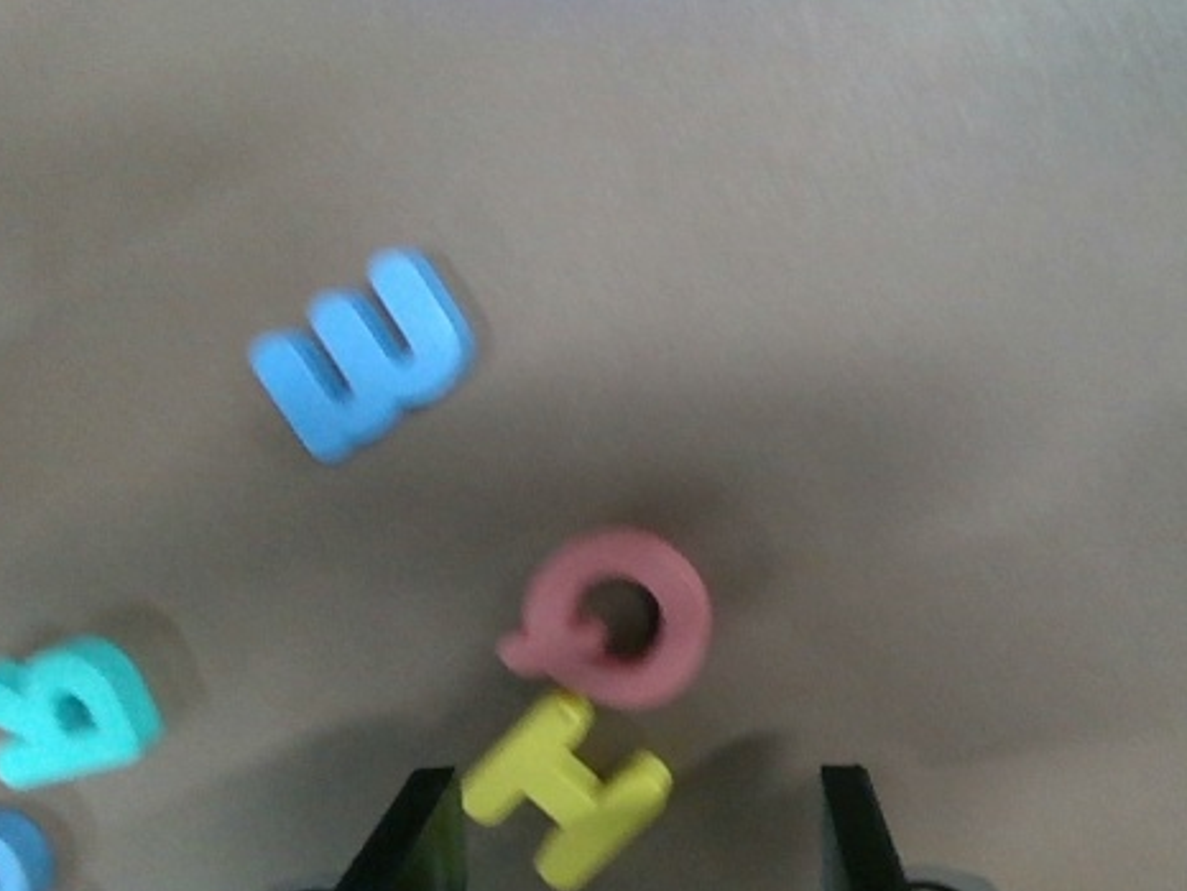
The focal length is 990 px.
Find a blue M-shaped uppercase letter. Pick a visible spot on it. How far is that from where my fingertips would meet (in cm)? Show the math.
Where the fingertips would meet: pixel (639, 805), depth: about 16.4 cm
Blue M-shaped uppercase letter: pixel (345, 389), depth: about 17.9 cm
Ahead = object depth - fingertip depth = 17.9 - 16.4 = 1.5 cm
Right of the fingertips: about -5.4 cm
Down from the fingertips: about -7.0 cm
Straight-line distance = sqrt(ahead^2 + right^2 + down^2) = sqrt(1.5^2 + (-5.4)^2 + (-7.0)^2) = 9.0 cm
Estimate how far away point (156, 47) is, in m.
0.173
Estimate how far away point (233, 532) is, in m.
0.191
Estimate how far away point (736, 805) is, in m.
0.191
